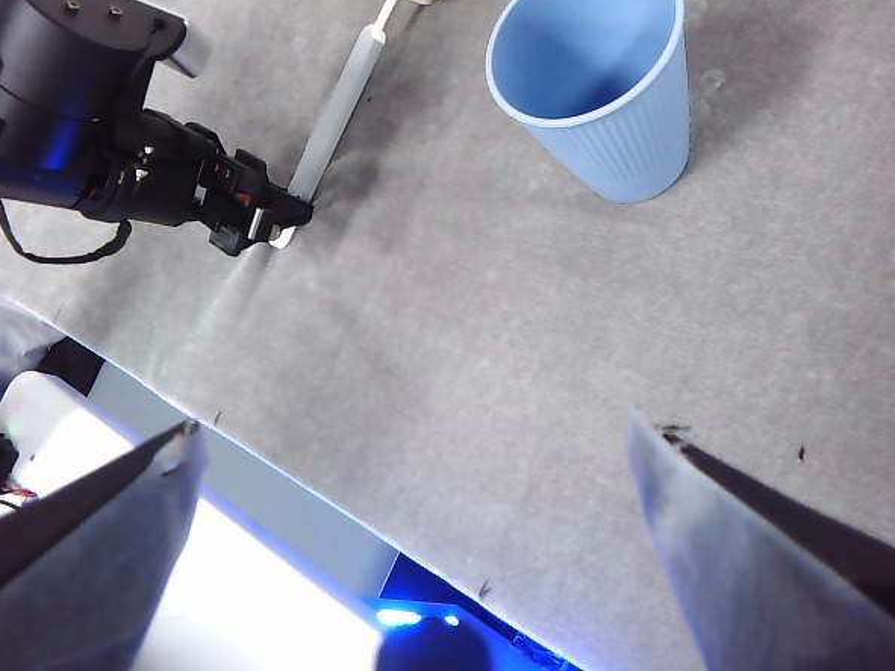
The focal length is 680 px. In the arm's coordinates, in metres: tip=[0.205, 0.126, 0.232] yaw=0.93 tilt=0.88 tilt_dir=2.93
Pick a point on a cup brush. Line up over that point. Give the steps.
Cup brush: pixel (343, 103)
Spot straight below the gripper: (634, 534)
Gap right in the picture ≈ -0.161 m
Gap up in the picture ≈ 0.288 m
Picture right, in the arm's axes = (cos(yaw), sin(yaw)) = (cos(0.93), sin(0.93)) = (0.598, 0.802)
Picture up, in the arm's axes = (-sin(yaw), cos(yaw)) = (-0.802, 0.598)
Move = gap right · picture right + gap up · picture up = -0.161 · (0.598, 0.802) + 0.288 · (-0.802, 0.598) = (-0.327, 0.043) m
New position = tip + move = (0.205, 0.126) + (-0.327, 0.043) = (-0.122, 0.169) m
Distance to move = √((-0.327)² + 0.043²) = 0.330 m
Already lined up (within 0.02 m)? 0.330 ≥ 0.02, so no
